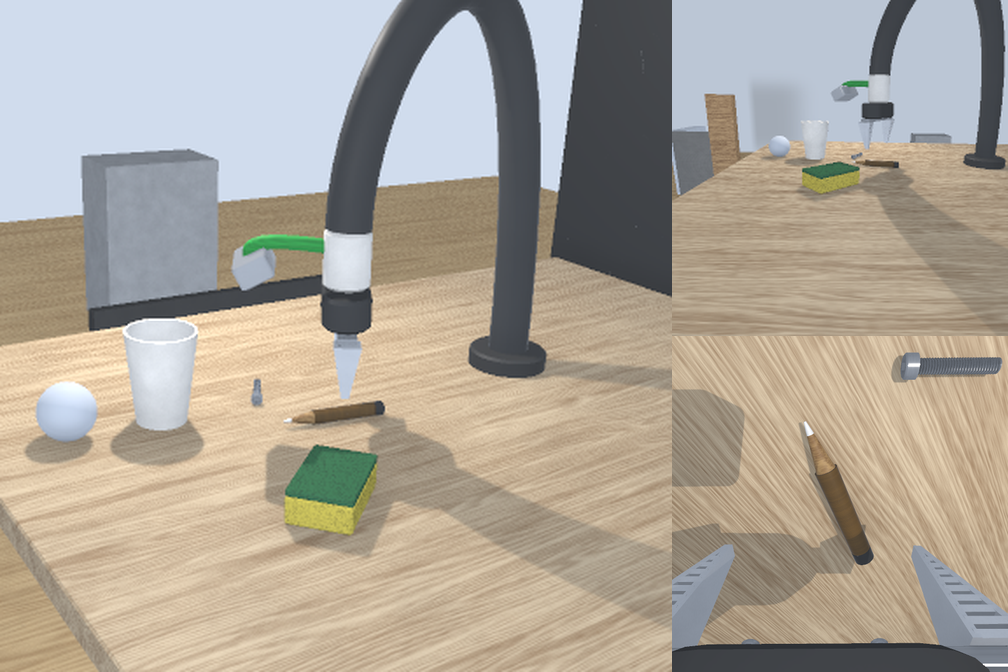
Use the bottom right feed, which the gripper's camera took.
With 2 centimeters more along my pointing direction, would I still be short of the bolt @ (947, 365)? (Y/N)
Y
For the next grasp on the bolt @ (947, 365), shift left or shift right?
right
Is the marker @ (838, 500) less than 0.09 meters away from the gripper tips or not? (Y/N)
Y
